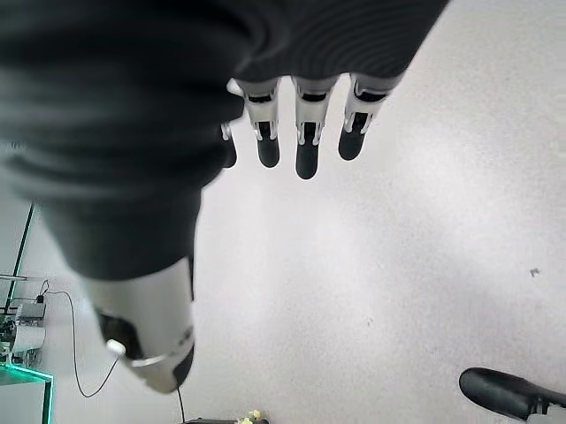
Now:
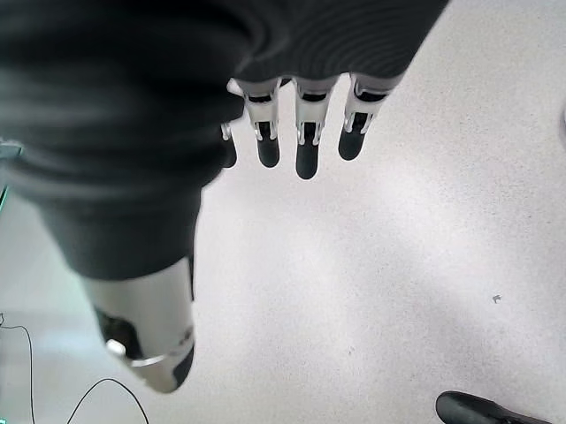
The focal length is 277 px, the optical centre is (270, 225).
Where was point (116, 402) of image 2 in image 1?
hidden
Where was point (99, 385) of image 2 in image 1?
hidden
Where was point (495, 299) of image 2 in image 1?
[533, 272]
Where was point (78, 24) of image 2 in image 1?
on the gripper
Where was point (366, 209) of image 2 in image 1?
[393, 177]
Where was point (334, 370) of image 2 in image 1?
[352, 340]
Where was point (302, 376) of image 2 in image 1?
[320, 345]
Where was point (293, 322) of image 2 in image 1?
[312, 293]
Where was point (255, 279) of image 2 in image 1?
[275, 250]
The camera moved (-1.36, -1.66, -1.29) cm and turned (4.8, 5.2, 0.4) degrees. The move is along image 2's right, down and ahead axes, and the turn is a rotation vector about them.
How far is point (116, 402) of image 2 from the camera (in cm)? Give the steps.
In image 1: hidden, so can't triangulate
Estimated depth ≈ 95.0 cm
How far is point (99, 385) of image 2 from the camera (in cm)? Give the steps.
In image 1: hidden, so can't triangulate
Estimated depth ≈ 104.3 cm
